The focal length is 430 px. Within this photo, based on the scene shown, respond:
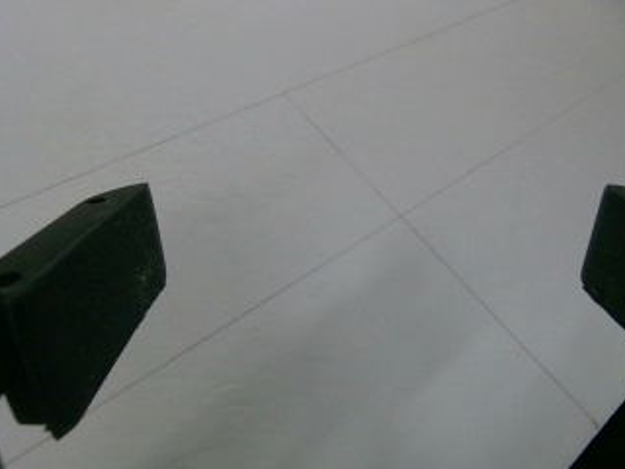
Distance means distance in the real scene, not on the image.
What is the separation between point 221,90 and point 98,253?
0.552 ft

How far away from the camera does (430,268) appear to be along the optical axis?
0.172 m

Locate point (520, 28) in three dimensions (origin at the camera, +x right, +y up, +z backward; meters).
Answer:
(0.137, 0.136, -0.268)

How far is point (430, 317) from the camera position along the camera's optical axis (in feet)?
0.528

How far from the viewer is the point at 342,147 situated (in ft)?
0.673

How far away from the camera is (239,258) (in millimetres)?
171

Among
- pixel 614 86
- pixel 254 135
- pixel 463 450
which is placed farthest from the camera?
pixel 614 86

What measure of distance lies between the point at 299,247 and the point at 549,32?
0.767 feet

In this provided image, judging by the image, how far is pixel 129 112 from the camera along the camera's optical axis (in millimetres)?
209

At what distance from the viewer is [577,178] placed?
202 mm

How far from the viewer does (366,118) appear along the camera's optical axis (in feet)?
0.711

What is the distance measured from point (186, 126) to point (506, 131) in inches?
6.42

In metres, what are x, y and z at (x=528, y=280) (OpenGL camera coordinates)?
(0.091, -0.019, -0.171)

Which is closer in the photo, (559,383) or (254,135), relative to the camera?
(559,383)

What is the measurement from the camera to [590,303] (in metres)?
0.167

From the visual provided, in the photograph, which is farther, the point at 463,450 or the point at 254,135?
the point at 254,135

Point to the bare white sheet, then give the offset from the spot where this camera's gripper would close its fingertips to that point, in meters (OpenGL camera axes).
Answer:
(323, 127), offset (-0.008, 0.048, -0.104)

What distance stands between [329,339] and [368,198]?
0.067m
